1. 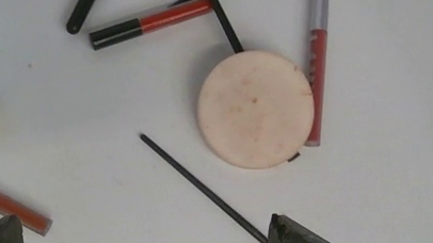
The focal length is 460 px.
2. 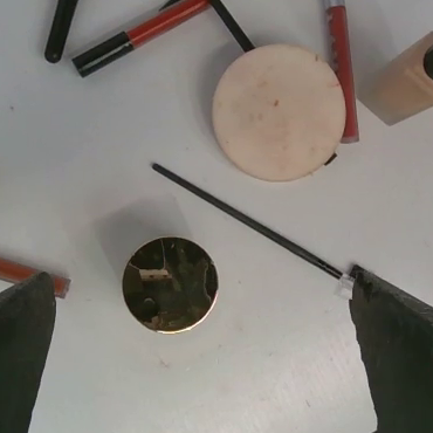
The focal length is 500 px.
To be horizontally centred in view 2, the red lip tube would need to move right.
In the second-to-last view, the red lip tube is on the left.
